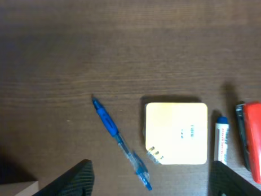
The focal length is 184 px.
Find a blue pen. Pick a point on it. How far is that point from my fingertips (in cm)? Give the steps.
Where the fingertips would meet: pixel (151, 168), depth: about 9.5 cm
Blue pen: pixel (121, 141), depth: about 24.9 cm
Ahead = object depth - fingertip depth = 24.9 - 9.5 = 15.4 cm
Right of the fingertips: about -4.2 cm
Down from the fingertips: about 2.1 cm
Straight-line distance = sqrt(ahead^2 + right^2 + down^2) = sqrt(15.4^2 + (-4.2)^2 + 2.1^2) = 16.1 cm
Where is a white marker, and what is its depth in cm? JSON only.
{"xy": [221, 139], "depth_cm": 23.8}
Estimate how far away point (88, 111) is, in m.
0.25
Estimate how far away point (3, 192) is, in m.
0.21
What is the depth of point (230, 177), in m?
0.07
